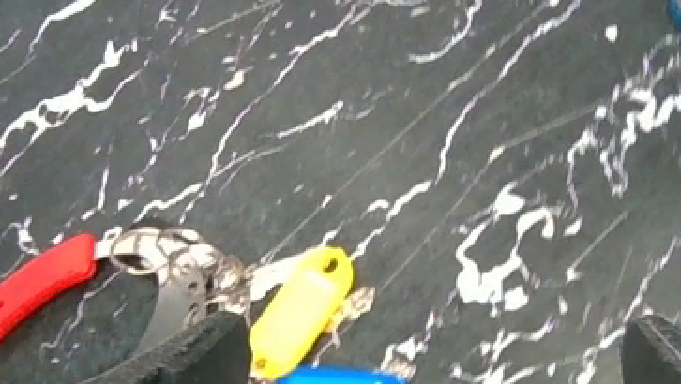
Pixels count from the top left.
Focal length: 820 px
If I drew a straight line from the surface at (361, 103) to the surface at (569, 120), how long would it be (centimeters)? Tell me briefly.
The straight-line distance between the surface at (361, 103) and the surface at (569, 120) is 7.9 centimeters.
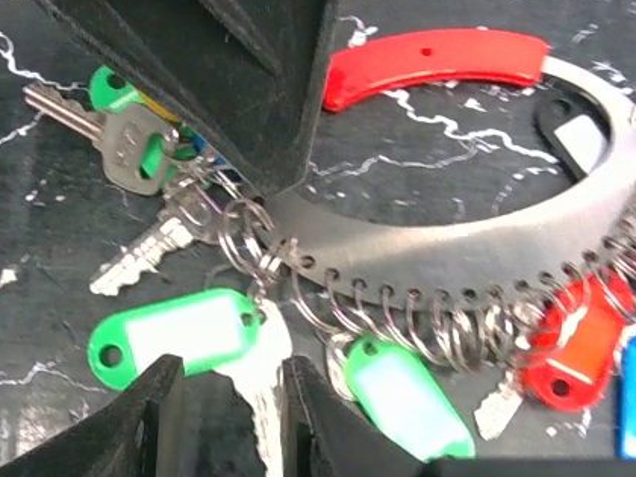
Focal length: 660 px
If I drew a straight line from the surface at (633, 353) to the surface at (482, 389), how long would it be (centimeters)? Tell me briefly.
The straight-line distance between the surface at (633, 353) and the surface at (482, 389) is 4.7 centimeters.
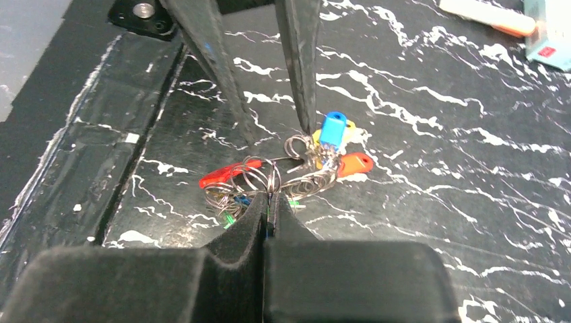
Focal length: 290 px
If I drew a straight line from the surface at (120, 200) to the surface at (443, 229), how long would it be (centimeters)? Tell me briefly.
The straight-line distance between the surface at (120, 200) and the surface at (443, 229) is 29.8 centimeters.
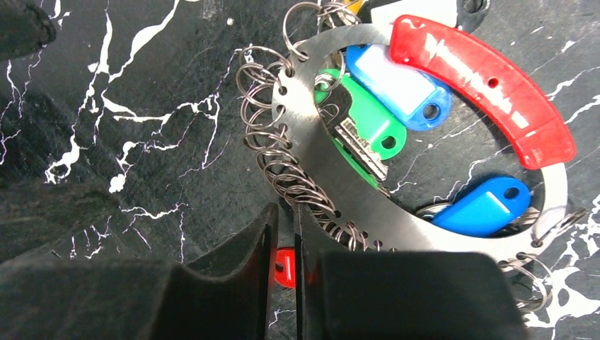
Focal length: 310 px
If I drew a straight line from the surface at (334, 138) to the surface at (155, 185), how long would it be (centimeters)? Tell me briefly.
The straight-line distance between the surface at (334, 138) and the surface at (155, 185) is 11.0 centimeters.
